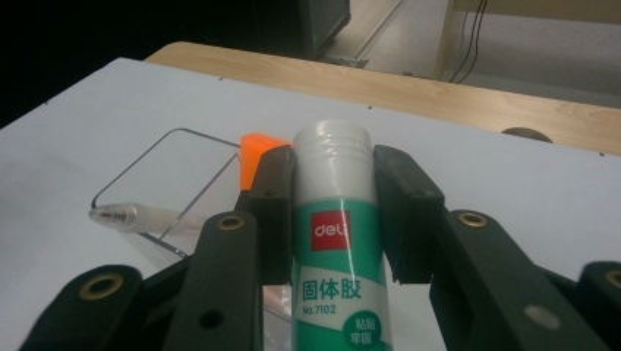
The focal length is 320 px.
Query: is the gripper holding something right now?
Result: yes, it is
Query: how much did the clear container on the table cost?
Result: i can't tell its price from a photo.
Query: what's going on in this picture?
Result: a black gripper has a green and white deli glue stick between its jaws, with a clear container, a pen and something orange behind it on a white-covered table.
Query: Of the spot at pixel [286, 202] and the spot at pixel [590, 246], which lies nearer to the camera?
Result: The spot at pixel [286, 202].
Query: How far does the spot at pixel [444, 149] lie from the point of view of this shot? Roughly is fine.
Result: 0.28 m.
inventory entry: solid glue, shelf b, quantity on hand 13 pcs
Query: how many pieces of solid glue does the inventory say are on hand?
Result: the inventory says 13 pcs are on hand.
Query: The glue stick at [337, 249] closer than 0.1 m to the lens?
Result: Yes.
